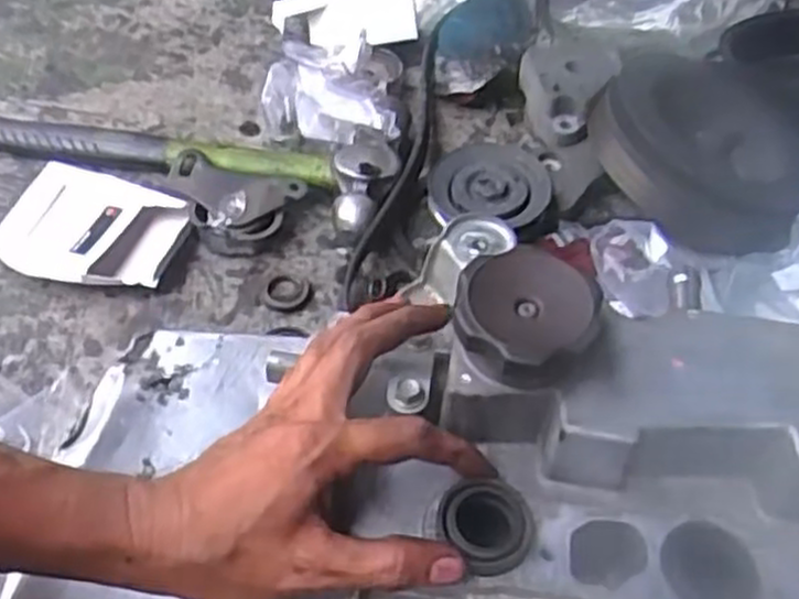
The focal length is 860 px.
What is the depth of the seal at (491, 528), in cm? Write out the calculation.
Edges: (486, 480), (486, 577)
Real size ~ 4.4 cm
Size in the image = 577 - 480 = 97 px
Depth = focal length * real size / size in the image = 860 * 4.4 / 97 = 39.0 cm
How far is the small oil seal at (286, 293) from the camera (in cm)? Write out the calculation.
Edges: (261, 294), (313, 294)
Real size ~ 3.8 cm
Size in the image = 313 - 261 = 52 px
Depth = focal length * real size / size in the image = 860 * 3.8 / 52 = 62.8 cm
